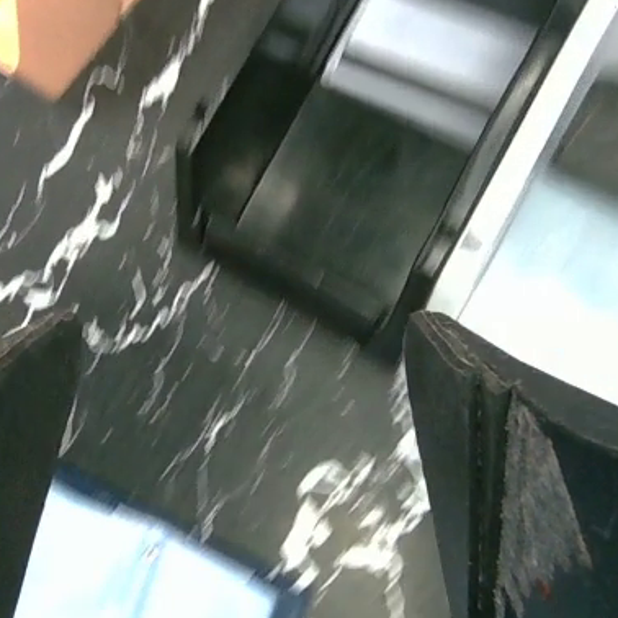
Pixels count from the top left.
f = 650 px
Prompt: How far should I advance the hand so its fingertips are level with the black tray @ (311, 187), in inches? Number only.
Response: 5.9

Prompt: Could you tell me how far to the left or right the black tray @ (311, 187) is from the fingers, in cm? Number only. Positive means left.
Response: -2.8

